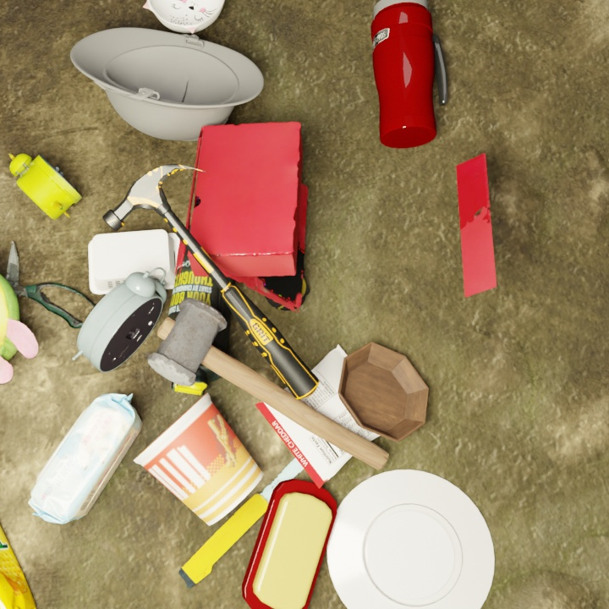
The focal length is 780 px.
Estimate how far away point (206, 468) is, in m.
0.906
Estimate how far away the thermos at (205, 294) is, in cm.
102.1
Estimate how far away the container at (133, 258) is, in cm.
106.2
